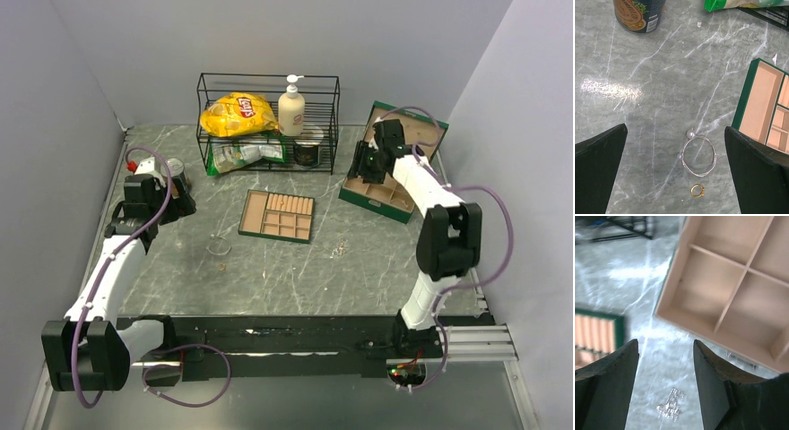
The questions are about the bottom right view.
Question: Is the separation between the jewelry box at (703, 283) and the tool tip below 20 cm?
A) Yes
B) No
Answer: A) Yes

